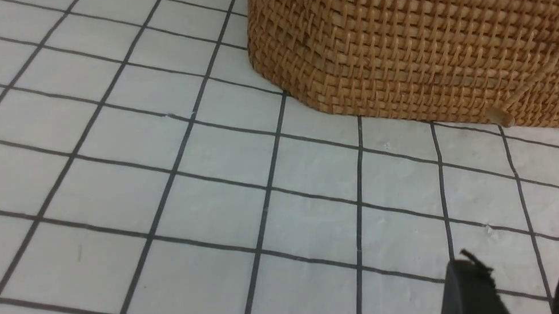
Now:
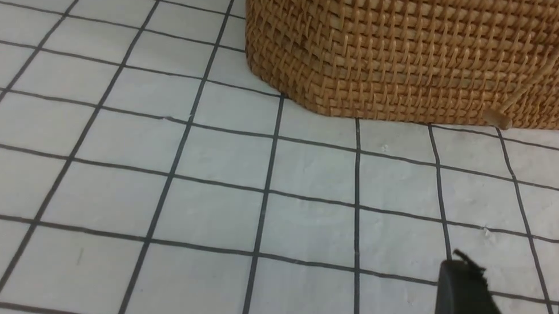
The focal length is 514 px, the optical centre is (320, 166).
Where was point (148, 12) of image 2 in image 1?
[150, 10]
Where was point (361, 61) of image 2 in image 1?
[363, 59]
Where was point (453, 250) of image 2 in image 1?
[458, 250]
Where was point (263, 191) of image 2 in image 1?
[265, 188]
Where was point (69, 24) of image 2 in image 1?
[71, 22]
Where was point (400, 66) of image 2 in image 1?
[402, 64]
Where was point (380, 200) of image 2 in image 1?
[383, 198]
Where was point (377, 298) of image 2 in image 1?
[380, 295]
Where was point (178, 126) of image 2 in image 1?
[180, 123]
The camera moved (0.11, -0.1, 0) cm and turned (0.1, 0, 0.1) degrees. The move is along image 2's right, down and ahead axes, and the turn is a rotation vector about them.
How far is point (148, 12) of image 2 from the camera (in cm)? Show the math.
In image 1: (150, 10)
Lens distortion: small
Corrected for the turn = (150, 10) rotated by (-0.1, 0, -0.1) degrees = (150, 11)
Parallax in x = 150 - 148 = 2 px, too small to triangulate
Depth by eye ~ 34.0 cm
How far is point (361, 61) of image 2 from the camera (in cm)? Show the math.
In image 1: (363, 59)
Lens distortion: small
Corrected for the turn = (363, 59) rotated by (-0.1, 0, -0.1) degrees = (363, 60)
Parallax in x = 363 - 361 = 2 px, too small to triangulate
Depth by eye ~ 27.9 cm
